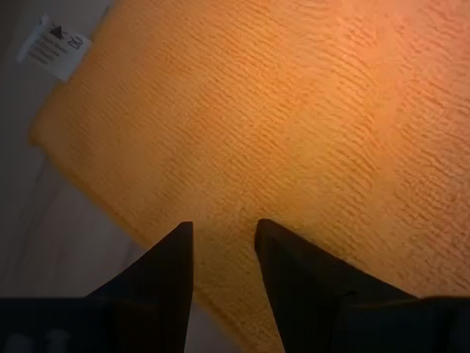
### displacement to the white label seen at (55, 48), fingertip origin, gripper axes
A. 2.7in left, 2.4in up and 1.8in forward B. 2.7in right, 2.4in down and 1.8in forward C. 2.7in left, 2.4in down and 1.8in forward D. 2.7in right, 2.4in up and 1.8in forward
A.

